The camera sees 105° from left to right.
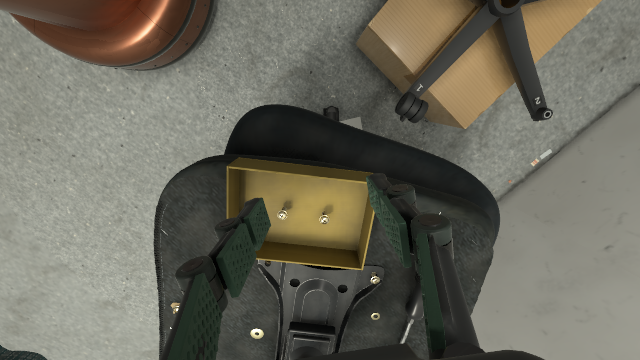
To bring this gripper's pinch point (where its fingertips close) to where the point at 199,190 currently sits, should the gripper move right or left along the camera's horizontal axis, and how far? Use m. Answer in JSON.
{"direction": "left", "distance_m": 0.154}

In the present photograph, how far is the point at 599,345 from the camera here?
0.516 metres

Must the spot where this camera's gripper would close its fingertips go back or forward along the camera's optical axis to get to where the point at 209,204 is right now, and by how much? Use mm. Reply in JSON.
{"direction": "forward", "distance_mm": 162}

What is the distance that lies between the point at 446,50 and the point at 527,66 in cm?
18.9

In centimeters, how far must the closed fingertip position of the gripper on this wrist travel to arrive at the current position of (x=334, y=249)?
19.2

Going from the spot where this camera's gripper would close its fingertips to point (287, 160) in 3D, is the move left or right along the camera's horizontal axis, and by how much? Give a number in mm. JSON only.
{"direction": "left", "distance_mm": 43}

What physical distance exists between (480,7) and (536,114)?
27.4cm

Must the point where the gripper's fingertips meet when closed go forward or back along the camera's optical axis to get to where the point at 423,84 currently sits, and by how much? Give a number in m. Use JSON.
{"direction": "forward", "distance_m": 0.401}

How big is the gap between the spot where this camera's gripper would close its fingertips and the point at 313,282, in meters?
0.226

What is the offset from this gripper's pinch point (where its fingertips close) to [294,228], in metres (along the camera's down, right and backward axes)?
(0.044, -0.032, -0.170)

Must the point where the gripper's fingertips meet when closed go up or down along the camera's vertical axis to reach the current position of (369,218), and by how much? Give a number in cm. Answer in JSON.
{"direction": "down", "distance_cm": 2.4}

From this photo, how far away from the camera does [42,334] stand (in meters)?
1.174

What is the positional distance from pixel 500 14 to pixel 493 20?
0.57 inches

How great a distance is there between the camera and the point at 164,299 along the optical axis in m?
0.380

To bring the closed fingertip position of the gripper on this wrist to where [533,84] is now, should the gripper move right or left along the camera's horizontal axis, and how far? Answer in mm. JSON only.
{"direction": "right", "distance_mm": 489}

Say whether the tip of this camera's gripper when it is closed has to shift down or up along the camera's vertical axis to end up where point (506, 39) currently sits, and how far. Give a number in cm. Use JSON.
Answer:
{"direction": "up", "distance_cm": 32.7}

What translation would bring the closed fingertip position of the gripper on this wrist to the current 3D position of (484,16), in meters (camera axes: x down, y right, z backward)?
(-0.369, 0.351, -0.361)

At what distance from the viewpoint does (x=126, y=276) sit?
1069mm

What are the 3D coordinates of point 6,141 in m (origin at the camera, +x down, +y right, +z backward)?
(-0.137, -1.115, -0.889)

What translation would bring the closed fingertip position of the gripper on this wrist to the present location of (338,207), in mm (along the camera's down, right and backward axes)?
(14, 27, -160)
